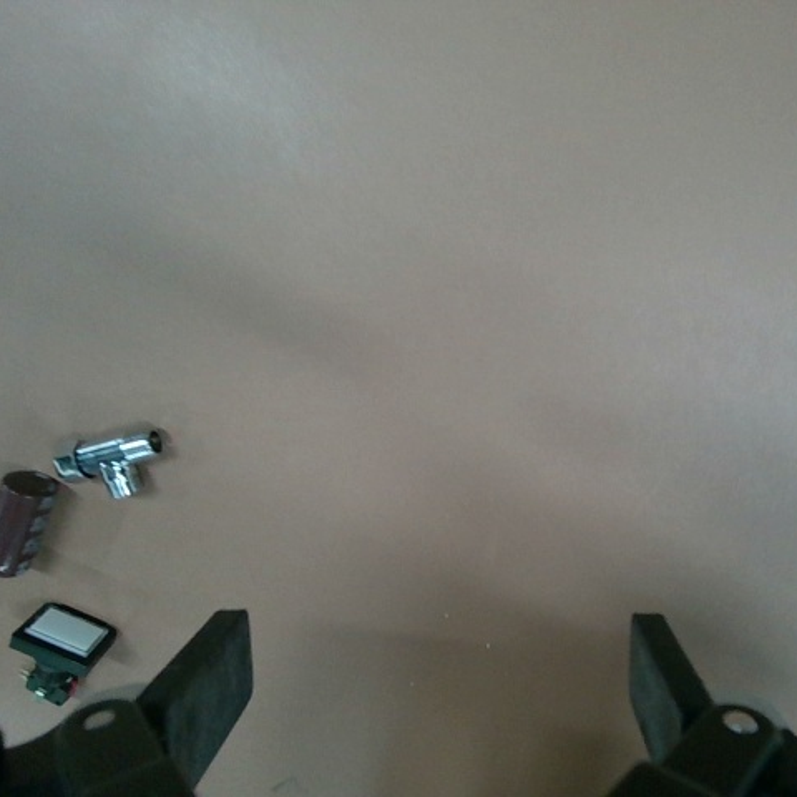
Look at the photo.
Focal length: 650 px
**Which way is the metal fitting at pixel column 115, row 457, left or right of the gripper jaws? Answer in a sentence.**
The side of the gripper that the metal fitting at pixel column 115, row 457 is on is the left.

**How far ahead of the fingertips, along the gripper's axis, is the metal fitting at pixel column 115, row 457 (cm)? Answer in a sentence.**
Along where the gripper points, the separation between its tips and the metal fitting at pixel column 115, row 457 is 22.1 cm.

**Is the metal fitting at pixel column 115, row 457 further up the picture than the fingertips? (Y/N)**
Y.

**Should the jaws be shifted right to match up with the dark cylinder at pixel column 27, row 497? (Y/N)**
N.

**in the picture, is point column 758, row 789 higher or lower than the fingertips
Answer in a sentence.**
In the picture, point column 758, row 789 appears lower than the fingertips.

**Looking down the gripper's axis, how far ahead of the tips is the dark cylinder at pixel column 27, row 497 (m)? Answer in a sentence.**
For the fingertips to be even with the dark cylinder at pixel column 27, row 497, the arm must advance 0.219 m.

